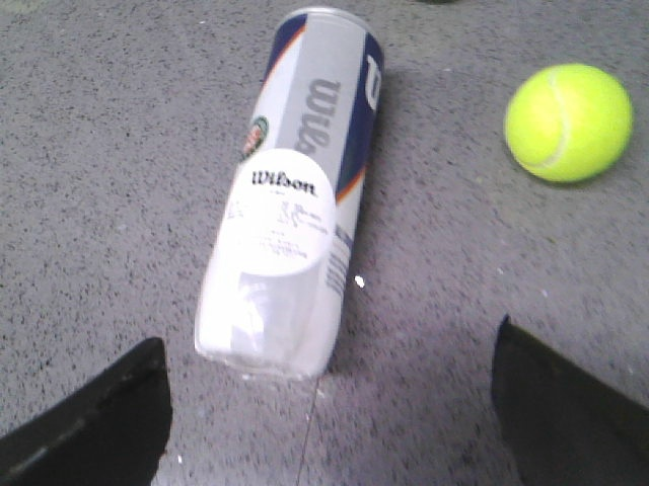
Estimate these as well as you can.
**With x increasing rightward, is the step dx from the tennis ball to the image centre positive?**
no

**Compared with the left side of the image, does the right side show more or less of the tennis ball?**
more

